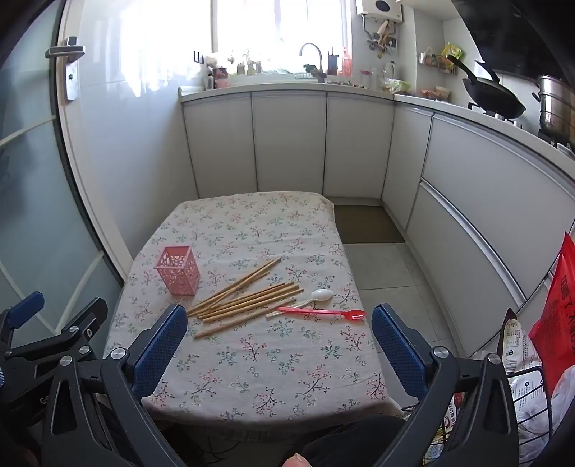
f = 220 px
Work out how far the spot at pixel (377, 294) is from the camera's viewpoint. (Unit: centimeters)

86.6 cm

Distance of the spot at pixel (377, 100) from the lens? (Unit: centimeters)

95.5 cm

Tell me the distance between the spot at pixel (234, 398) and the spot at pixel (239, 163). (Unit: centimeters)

119.4 cm

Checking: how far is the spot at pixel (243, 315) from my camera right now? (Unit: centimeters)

45.7 cm

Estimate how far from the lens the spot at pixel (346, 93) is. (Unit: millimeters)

954 mm

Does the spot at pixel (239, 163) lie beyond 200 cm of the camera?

no

